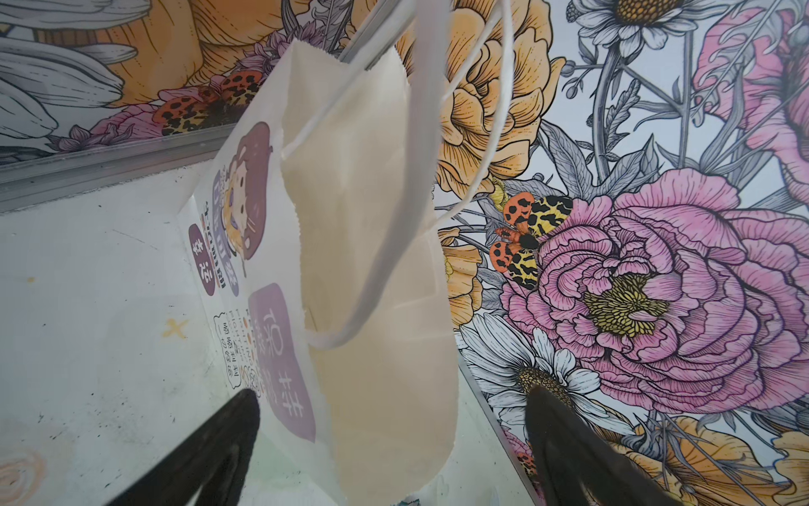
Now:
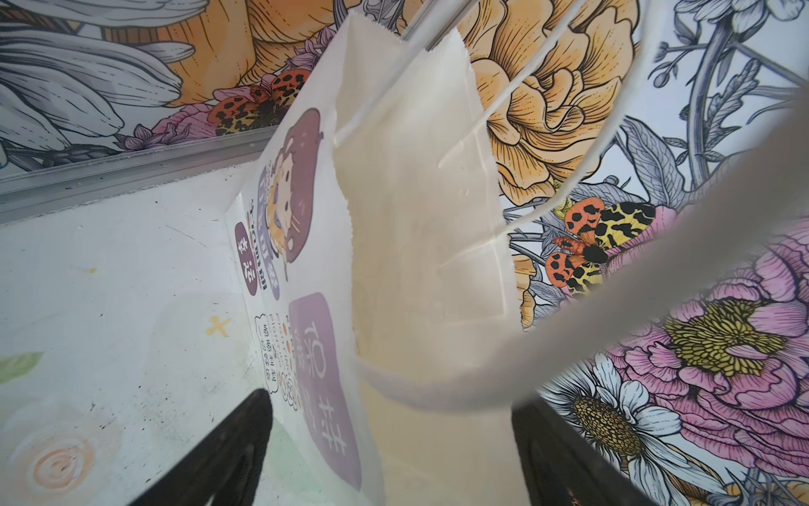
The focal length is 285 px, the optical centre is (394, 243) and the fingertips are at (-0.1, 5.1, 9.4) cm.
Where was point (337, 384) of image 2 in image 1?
[293, 356]
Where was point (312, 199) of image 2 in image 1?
[264, 204]
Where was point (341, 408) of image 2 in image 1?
[297, 377]
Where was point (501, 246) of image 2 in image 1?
[433, 238]
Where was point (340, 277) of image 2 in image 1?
[291, 268]
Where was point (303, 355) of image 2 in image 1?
[263, 340]
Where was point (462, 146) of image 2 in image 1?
[401, 152]
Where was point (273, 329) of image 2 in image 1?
[233, 325]
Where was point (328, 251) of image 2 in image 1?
[279, 248]
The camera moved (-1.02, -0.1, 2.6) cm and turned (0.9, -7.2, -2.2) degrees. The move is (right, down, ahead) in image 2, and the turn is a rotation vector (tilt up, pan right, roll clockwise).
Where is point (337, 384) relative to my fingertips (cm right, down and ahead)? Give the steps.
Same point in image 1: (293, 356)
Lens distortion: small
With the camera's turn undone = (293, 356) rotated by (-0.9, 7.2, 2.2) degrees = (327, 354)
Disparity in y = 354 − 384 = -30 px
Pixels from centre = 354 − 243 = 111 px
Depth = (focal length × move down − pixels from centre × move ahead) / disparity = (285 × (-0.1) − 111 × 2.6) / (-30) = (-28.5 − 288.6) / (-30) = -317.1 / (-30) = 10.6 cm
Right of the camera ≈ -2.1 cm
Down from the camera ≈ 4.9 cm
From the fingertips = (right, down, depth) − fingertips = (-2.1, 4.9, 10.6) − (-0.1, 5.1, 9.4) = (-2.0, -0.2, 1.2) cm
If I closed now, would that point be between the fingertips? maybe
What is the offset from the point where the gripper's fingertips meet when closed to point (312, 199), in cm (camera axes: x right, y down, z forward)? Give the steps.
Same point in image 1: (264, 204)
Lens distortion: small
With the camera's turn undone = (264, 204) rotated by (-0.9, 7.2, 2.2) degrees = (307, 206)
Disparity in y = 206 − 199 = 7 px, too small to triangulate
Depth ≈ 11.7 cm
Right of the camera = (x − centre x) × depth / focal length = (312 − 394) × 11.7 / 285 = -3.4 cm
Down from the camera = (y − centre y) × depth / focal length = (199 − 243) × 11.7 / 285 = -1.8 cm
From the fingertips = (right, down, depth) − fingertips = (-3.4, -1.8, 11.7) − (-0.1, 5.1, 9.4) = (-3.3, -6.9, 2.3) cm
If I closed now, would that point be between the fingertips? no
